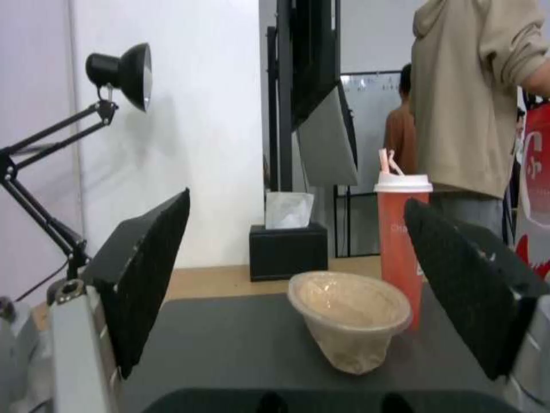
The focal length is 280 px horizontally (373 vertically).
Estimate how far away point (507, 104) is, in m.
0.992
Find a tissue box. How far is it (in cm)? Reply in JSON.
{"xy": [281, 253], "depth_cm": 68.6}
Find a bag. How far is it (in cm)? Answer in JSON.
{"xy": [533, 208], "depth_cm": 53.7}
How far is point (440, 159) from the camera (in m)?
1.087
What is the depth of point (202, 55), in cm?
81.7
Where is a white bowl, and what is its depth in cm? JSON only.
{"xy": [354, 313], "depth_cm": 43.4}
